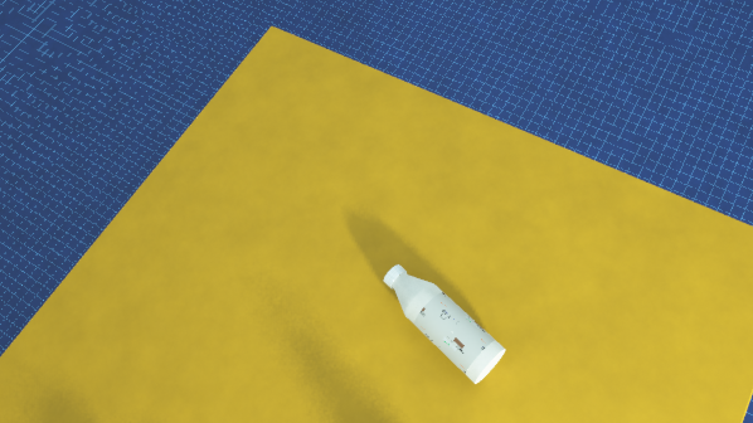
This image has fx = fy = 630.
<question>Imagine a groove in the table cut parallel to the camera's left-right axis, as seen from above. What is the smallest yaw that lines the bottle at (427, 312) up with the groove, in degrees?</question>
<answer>46 deg</answer>
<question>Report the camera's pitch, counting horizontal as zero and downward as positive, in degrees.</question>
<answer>64 deg</answer>
